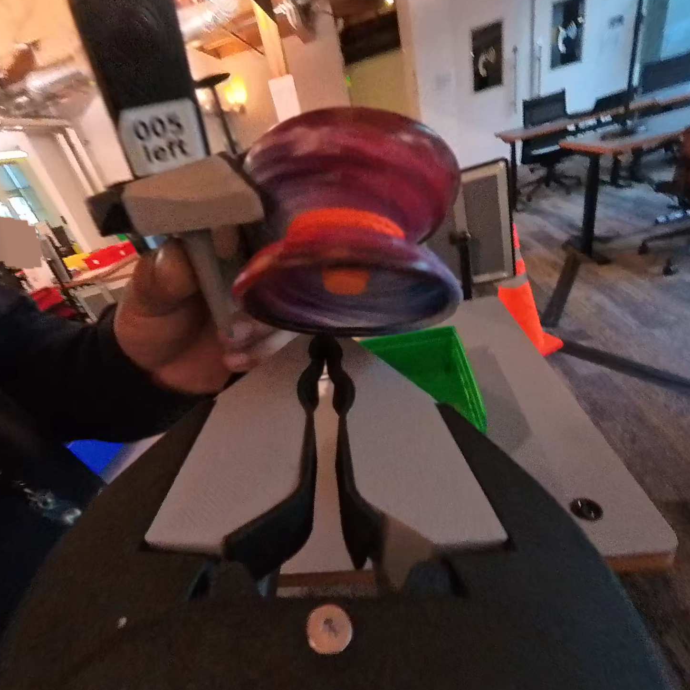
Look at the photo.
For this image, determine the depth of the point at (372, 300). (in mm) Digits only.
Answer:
95
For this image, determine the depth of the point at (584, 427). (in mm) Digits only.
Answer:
613
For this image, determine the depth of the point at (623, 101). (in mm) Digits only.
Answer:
3777
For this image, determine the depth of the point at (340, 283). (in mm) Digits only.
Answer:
88
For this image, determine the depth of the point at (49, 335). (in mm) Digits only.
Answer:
304
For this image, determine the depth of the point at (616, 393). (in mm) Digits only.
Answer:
1704
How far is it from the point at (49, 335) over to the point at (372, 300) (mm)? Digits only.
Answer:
327
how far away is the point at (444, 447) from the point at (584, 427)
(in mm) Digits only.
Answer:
646
